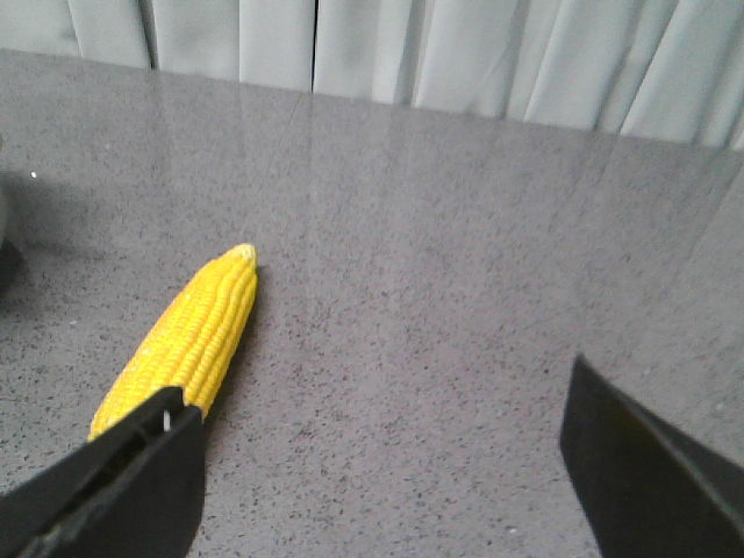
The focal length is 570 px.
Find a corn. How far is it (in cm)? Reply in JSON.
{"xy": [187, 351], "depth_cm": 31.4}
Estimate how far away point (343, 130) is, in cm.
64.3
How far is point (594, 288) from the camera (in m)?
0.469
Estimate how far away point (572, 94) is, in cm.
69.7
